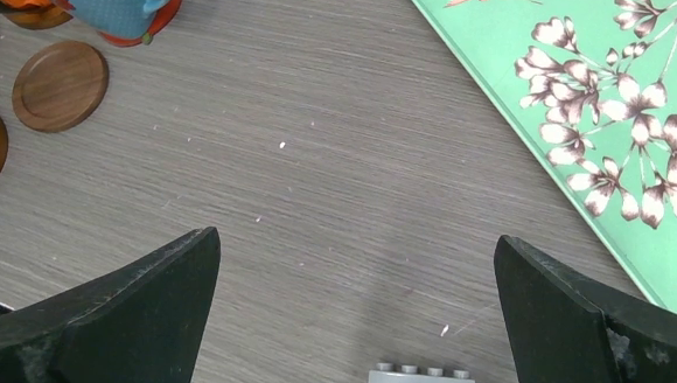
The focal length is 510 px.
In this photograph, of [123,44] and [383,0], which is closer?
[383,0]

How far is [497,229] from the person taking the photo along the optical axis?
0.350m

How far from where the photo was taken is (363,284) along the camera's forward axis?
14.02 inches

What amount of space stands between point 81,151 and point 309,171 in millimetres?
202

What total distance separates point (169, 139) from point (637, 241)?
1.184 ft

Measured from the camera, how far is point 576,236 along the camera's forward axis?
33.8 centimetres

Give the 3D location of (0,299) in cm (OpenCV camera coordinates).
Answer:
(-26.6, 8.5, 40.7)

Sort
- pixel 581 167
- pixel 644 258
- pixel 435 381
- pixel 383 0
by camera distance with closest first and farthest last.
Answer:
pixel 435 381
pixel 644 258
pixel 581 167
pixel 383 0

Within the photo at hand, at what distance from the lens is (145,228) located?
0.402 meters

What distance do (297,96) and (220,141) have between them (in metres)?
0.072

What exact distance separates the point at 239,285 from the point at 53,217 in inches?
6.87

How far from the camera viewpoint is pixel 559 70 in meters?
0.372

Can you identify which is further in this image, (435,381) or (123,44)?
(123,44)

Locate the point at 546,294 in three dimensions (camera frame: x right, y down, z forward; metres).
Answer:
(0.045, 0.022, 0.106)

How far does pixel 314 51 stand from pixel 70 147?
224mm

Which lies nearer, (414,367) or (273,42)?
(414,367)

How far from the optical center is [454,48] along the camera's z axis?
38.0 centimetres

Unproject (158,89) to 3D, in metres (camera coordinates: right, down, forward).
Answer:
(-0.155, -0.088, 0.441)

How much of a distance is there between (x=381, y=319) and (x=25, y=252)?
0.960 ft

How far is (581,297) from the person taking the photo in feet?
0.304

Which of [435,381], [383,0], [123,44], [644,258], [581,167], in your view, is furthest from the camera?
[123,44]

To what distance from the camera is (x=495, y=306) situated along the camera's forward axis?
33.4 cm

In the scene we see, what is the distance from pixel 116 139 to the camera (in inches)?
17.07
